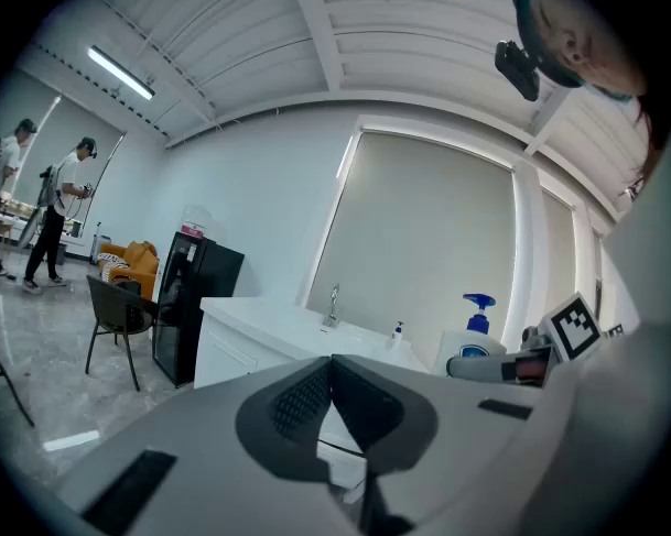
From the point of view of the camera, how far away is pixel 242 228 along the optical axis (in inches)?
49.32

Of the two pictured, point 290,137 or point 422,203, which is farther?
point 290,137

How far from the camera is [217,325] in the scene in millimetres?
603

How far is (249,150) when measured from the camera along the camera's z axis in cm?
144.8

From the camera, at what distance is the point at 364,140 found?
1409 millimetres

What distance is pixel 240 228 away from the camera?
4.126ft

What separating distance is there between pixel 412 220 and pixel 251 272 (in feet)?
4.22

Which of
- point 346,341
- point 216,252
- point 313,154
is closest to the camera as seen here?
point 346,341

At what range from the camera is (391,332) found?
1090 millimetres

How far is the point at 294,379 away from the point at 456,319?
1.35 m

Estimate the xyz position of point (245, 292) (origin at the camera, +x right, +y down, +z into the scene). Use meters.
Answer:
(-0.679, 0.180, 1.146)

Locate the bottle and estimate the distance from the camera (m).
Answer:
(476, 337), 0.162 m

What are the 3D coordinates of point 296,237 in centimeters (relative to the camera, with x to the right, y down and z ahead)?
(-27.1, -21.9, 114.2)

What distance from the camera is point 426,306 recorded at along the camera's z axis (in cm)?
108.1

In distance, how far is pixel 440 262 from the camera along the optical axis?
1117 mm

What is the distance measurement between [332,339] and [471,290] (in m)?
1.08

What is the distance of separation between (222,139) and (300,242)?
2.07 metres

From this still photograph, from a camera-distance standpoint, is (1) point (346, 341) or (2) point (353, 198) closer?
(1) point (346, 341)
